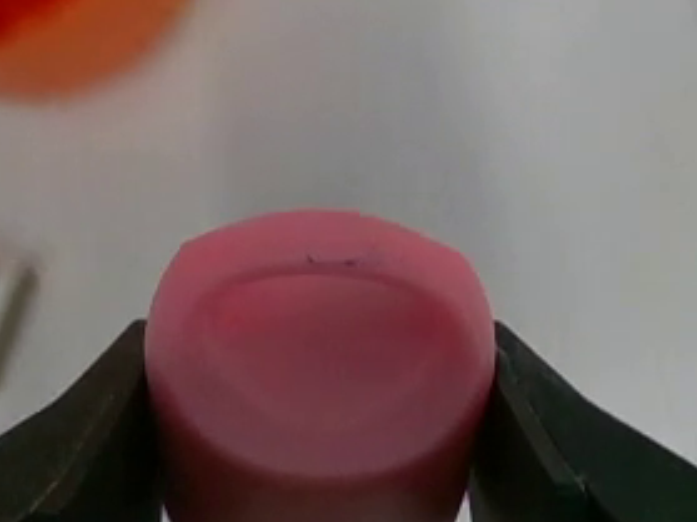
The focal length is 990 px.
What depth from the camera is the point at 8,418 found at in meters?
0.417

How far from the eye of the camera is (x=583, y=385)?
39.9cm

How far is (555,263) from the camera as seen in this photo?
0.405m

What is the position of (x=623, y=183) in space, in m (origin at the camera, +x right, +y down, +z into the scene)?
(0.114, -0.032, 0.407)

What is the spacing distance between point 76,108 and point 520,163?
195 millimetres

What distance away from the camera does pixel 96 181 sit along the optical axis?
426 millimetres

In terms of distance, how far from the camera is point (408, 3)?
16.69 inches

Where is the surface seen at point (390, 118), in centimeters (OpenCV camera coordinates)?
(1.8, -6.1, 41.9)

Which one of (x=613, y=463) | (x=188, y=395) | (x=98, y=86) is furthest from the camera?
(x=98, y=86)

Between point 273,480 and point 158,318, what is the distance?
0.025 metres

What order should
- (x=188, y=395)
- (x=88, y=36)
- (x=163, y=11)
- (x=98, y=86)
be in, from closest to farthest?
(x=188, y=395) → (x=88, y=36) → (x=163, y=11) → (x=98, y=86)

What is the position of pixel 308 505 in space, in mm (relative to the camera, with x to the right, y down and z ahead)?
(-4, 27, 111)

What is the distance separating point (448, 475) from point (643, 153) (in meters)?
0.319

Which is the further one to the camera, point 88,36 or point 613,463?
point 88,36

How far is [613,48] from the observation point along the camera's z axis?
414 millimetres

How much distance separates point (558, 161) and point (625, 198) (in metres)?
0.031

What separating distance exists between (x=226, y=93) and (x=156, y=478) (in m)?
0.320

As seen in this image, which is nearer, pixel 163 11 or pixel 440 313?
pixel 440 313

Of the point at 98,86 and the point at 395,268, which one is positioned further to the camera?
the point at 98,86

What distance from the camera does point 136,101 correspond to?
1.408 ft

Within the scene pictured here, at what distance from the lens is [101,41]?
369 millimetres

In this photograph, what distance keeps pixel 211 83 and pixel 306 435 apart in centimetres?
33.7

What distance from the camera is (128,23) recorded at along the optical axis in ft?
1.217
